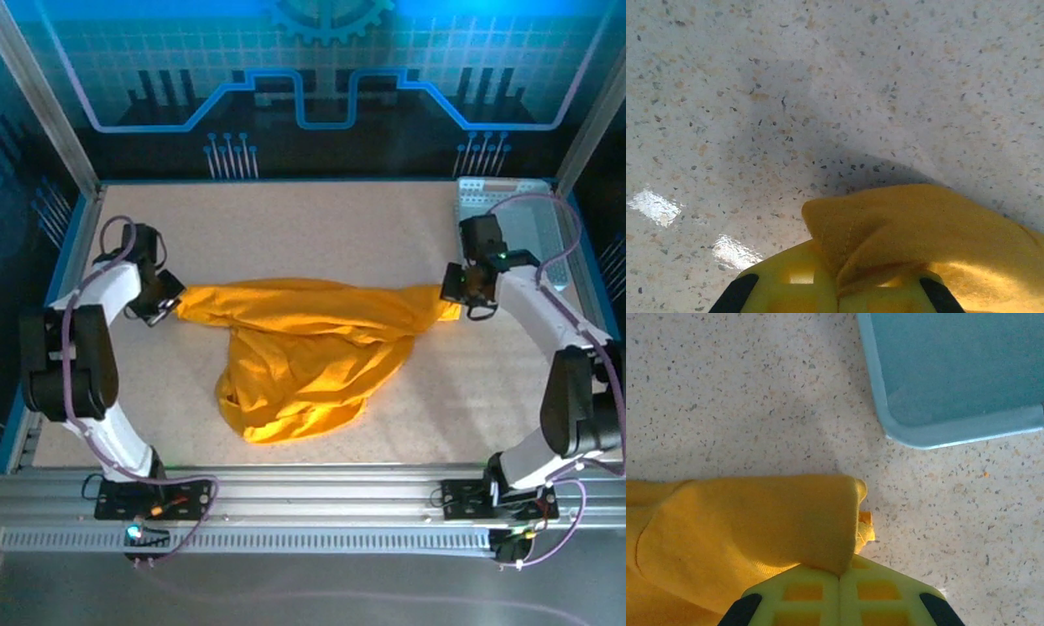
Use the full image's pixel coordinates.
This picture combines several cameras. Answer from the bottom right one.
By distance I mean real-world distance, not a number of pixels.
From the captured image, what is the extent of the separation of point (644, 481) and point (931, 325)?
0.838 feet

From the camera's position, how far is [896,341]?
0.185m

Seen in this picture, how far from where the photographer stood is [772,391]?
0.650 feet

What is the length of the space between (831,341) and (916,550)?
0.558 feet

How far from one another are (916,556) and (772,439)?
5.53 inches

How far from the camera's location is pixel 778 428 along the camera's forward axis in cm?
19.8

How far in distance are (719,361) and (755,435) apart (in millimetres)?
67

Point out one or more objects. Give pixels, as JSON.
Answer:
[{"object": "t-shirt", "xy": [757, 521]}]

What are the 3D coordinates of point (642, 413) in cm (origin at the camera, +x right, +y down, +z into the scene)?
(-16.0, -4.8, 20.9)

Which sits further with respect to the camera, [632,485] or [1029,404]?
[632,485]

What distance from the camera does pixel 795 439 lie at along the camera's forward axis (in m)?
0.197

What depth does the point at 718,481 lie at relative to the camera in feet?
0.623

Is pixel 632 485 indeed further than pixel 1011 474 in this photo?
Yes

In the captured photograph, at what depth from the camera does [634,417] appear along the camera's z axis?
0.210 metres

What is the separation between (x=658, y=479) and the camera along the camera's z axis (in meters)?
0.209

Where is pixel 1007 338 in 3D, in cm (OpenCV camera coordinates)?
(12.1, -9.4, 17.9)

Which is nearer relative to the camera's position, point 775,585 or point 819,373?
point 775,585

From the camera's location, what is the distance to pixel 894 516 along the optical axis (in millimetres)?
190
